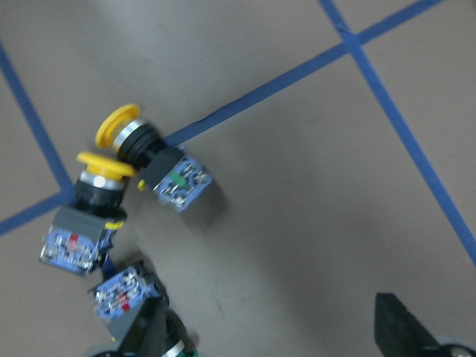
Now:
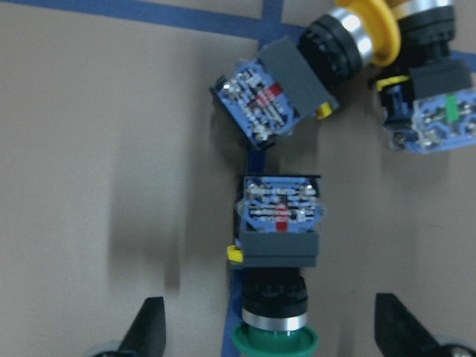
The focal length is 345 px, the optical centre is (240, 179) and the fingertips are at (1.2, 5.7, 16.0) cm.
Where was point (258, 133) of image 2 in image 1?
[81, 266]
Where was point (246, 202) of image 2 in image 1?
[97, 308]
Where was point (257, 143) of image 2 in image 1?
[84, 270]
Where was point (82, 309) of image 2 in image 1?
out of view
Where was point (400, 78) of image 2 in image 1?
[141, 181]
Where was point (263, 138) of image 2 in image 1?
[86, 266]
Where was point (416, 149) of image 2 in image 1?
[180, 209]
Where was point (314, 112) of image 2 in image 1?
[107, 231]
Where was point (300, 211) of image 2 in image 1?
[129, 292]
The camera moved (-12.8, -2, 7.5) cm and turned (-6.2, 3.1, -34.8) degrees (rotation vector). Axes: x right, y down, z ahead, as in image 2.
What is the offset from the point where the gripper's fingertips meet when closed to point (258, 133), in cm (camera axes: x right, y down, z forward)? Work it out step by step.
Same point in image 1: (81, 266)
Lens distortion: small
With the camera's turn undone = (81, 266) rotated by (6.2, -3.1, 34.8) degrees = (49, 118)
Disparity in x = 49 − 258 = -209 px
Pixels from centre = 49 − 240 = -191 px
Depth = (focal length × move right − pixels from centre × move ahead) ÷ disparity = (345 × (-12.8) − (-191) × 7.5) ÷ (-209) = (-4416 − (-1432.5)) ÷ (-209) = -2983.5 ÷ (-209) = 14.3 cm
Right of the camera = (x − centre x) × depth ÷ focal length = (258 − 240) × 14.3 ÷ 345 = 0.7 cm
Down from the camera = (y − centre y) × depth ÷ focal length = (133 − 179) × 14.3 ÷ 345 = -1.9 cm
Offset = (right, down, depth) − fingertips = (0.7, -1.9, 14.3) − (1.2, 5.7, 16.0) = (-0.5, -7.6, -1.7) cm
Between the fingers? no
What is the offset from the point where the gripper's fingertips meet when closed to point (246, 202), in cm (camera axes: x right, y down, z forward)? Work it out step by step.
Same point in image 1: (97, 308)
Lens distortion: small
With the camera's turn undone = (97, 308) rotated by (6.2, -3.1, 34.8) degrees = (41, 163)
Disparity in x = 41 − 246 = -205 px
Pixels from centre = 41 − 240 = -199 px
Depth = (focal length × move right − pixels from centre × move ahead) ÷ disparity = (345 × (-12.8) − (-199) × 7.5) ÷ (-205) = (-4416 − (-1492.5)) ÷ (-205) = -2923.5 ÷ (-205) = 14.3 cm
Right of the camera = (x − centre x) × depth ÷ focal length = (246 − 240) × 14.3 ÷ 345 = 0.2 cm
Down from the camera = (y − centre y) × depth ÷ focal length = (202 − 179) × 14.3 ÷ 345 = 1.0 cm
Offset = (right, down, depth) − fingertips = (0.2, 1.0, 14.3) − (1.2, 5.7, 16.0) = (-1.0, -4.7, -1.7) cm
Between the fingers? no
